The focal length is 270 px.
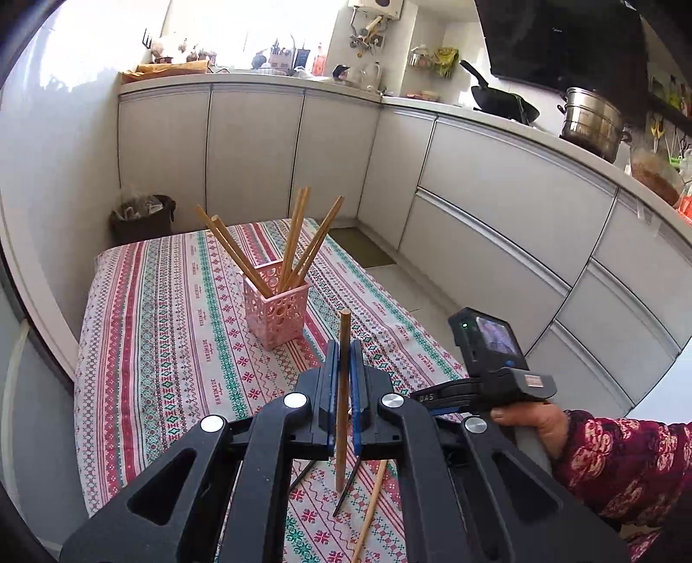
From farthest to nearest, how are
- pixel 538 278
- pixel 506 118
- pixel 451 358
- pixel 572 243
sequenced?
pixel 506 118, pixel 538 278, pixel 572 243, pixel 451 358

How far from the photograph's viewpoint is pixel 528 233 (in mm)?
658

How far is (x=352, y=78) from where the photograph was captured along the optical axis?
4.236 feet

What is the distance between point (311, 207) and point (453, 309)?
826 millimetres

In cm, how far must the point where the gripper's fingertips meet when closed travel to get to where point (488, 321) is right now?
19.2

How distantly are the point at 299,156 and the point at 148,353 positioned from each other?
104.2cm

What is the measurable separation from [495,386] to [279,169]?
1.17 metres

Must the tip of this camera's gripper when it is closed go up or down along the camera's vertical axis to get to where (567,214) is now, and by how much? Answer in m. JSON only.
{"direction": "up", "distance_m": 0.227}

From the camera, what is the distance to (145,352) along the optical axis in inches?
12.04

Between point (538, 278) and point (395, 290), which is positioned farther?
point (395, 290)

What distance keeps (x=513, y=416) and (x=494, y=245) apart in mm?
755

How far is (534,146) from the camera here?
1.847 ft

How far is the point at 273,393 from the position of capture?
315 millimetres

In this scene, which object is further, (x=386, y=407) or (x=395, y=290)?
(x=395, y=290)

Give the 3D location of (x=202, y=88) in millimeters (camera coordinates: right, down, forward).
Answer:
(-547, -747, 700)

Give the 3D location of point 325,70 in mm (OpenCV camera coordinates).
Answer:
(-126, -1335, 1272)

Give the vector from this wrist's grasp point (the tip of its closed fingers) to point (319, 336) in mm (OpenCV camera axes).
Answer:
(-41, 48, 287)

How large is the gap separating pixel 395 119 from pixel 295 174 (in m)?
0.53

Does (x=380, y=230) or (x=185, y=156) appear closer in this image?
(x=185, y=156)

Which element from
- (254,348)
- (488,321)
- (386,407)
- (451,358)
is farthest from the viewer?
(451,358)

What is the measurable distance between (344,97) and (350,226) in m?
0.71

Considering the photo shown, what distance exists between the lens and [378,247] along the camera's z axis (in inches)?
54.06

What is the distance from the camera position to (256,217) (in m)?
1.18

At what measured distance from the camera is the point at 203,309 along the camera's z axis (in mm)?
405

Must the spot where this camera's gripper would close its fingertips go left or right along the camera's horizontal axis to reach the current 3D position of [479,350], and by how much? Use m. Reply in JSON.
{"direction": "right", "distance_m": 0.116}

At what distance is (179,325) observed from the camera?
0.36m

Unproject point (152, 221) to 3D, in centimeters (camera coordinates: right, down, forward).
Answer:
(-65.2, -21.2, 70.8)
